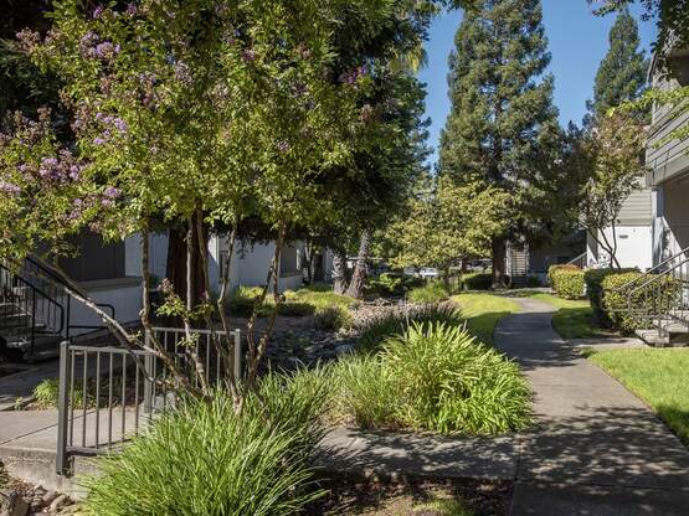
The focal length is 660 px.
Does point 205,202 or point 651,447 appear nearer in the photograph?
point 205,202

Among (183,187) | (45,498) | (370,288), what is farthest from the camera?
(370,288)

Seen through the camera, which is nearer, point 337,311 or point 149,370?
point 149,370

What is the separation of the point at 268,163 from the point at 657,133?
14.8m

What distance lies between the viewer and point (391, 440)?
236 inches

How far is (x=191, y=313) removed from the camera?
4.87 m

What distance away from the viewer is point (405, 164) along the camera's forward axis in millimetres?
10424

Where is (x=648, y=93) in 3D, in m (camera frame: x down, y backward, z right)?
(-2.09, -8.26, 3.86)

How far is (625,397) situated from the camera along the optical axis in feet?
24.6

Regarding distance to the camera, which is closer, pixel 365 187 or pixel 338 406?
pixel 338 406

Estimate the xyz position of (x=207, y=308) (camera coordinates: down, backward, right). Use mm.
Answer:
(361, -4749, -980)

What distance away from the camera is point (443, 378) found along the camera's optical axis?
6.55 meters

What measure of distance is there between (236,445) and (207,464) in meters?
0.25

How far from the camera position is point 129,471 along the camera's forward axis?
167 inches

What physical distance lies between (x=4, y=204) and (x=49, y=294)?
8.92 metres

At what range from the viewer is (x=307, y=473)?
188 inches

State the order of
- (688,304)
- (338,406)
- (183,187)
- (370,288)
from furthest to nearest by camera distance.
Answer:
(370,288) → (688,304) → (338,406) → (183,187)

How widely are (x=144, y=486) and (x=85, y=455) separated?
177 cm

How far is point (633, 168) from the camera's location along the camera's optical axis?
16891mm

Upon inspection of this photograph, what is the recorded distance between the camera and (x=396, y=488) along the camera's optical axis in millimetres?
4980

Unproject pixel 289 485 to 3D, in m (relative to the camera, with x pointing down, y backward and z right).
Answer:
(1.50, -4.33, -0.36)

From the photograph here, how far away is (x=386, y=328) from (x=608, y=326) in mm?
6210

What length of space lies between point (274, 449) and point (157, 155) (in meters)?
2.06
